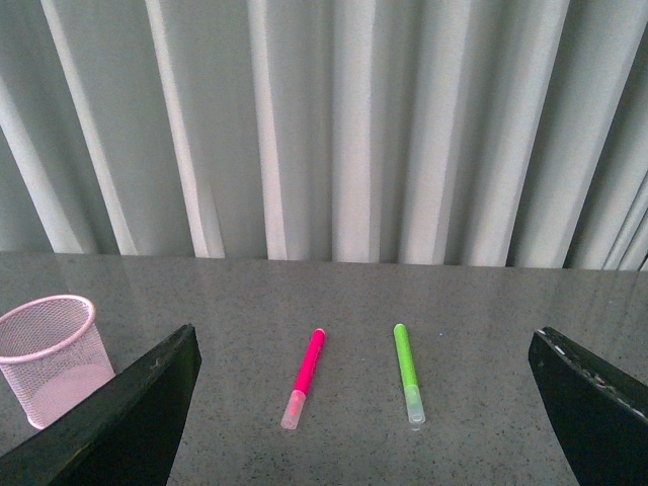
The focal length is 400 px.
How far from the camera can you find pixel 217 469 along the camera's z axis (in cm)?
35.2

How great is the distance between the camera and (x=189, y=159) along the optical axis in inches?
22.80

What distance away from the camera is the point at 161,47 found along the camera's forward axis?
494 mm

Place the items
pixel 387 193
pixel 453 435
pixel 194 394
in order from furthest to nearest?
1. pixel 387 193
2. pixel 194 394
3. pixel 453 435

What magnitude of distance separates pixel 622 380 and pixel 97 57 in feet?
2.07

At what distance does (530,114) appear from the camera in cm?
51.5

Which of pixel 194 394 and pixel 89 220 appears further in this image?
pixel 89 220

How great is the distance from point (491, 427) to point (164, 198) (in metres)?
0.57

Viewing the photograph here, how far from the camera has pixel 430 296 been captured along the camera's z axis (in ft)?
1.90

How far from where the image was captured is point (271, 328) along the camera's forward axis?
515mm

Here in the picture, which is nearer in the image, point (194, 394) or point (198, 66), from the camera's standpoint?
point (194, 394)

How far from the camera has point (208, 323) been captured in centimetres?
52.8

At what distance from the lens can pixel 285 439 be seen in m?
0.38

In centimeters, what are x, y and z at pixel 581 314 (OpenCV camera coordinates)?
(34.8, 9.0, 54.1)

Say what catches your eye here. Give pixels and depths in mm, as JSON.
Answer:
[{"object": "cup", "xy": [50, 356], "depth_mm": 329}, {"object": "pink pen", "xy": [306, 378], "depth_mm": 426}]

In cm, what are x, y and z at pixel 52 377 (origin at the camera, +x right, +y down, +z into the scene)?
(-23.3, 11.1, 34.1)

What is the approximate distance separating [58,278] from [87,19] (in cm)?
37.6

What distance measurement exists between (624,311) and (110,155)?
75.5cm
